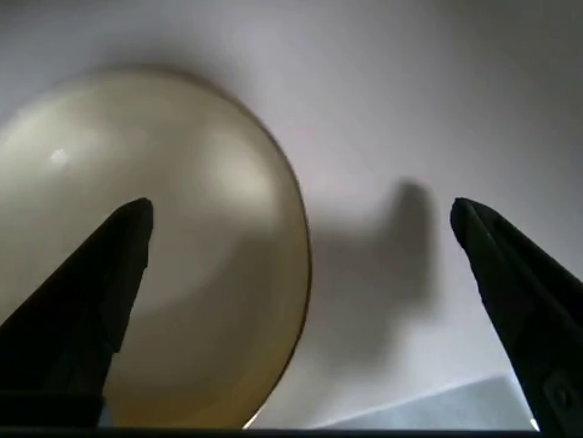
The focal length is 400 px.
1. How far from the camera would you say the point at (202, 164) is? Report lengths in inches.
7.2
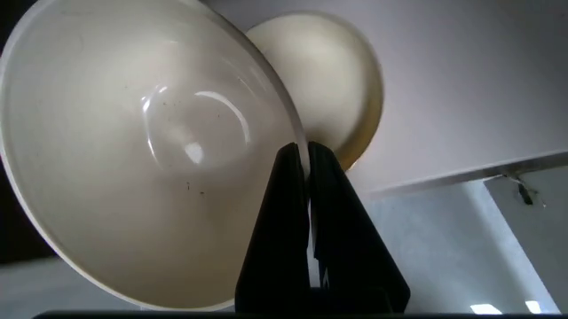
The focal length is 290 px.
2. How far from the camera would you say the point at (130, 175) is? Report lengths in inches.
7.2
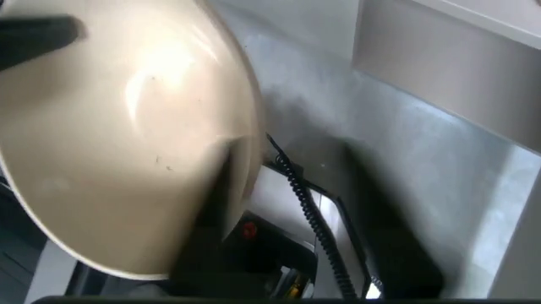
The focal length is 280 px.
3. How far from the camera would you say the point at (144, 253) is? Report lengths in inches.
5.4
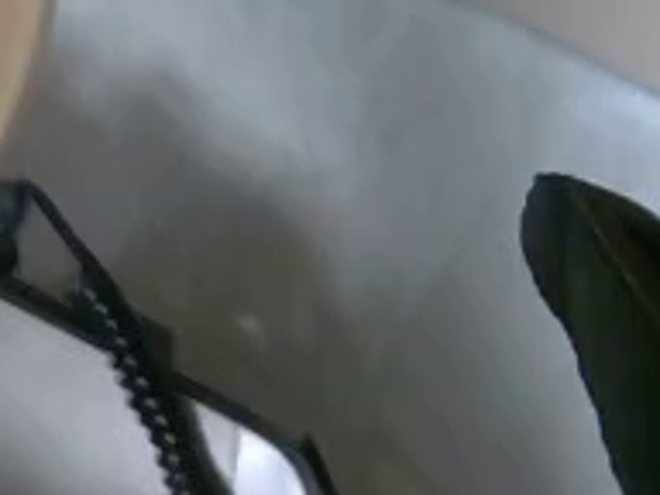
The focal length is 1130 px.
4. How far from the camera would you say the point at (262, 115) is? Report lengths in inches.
29.7
